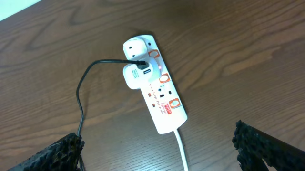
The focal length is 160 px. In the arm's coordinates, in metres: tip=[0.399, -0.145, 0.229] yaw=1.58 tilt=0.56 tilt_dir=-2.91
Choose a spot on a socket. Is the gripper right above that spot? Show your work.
Socket: at (157, 95)
Going straight down, the gripper lands at: (166, 115)
Error right in the picture: about -0.019 m
Error up in the picture: about 0.039 m
Picture right, in the arm's axes = (cos(yaw), sin(yaw)) = (cos(1.58), sin(1.58)) = (-0.009, 1.000)
Picture up, in the arm's axes = (-sin(yaw), cos(yaw)) = (-1.000, -0.009)
Move = error right * picture right + error up * picture up = -0.019 * (-0.009, 1.000) + 0.039 * (-1.000, -0.009) = (-0.039, -0.019) m
New position = tip + move = (0.399, -0.145) + (-0.039, -0.019) = (0.360, -0.164) m
Distance to move = sqrt((-0.039)^2 + (-0.019)^2) = 0.043 m
Lined up (within 0.02 m)? 0.043 >= 0.02, so no
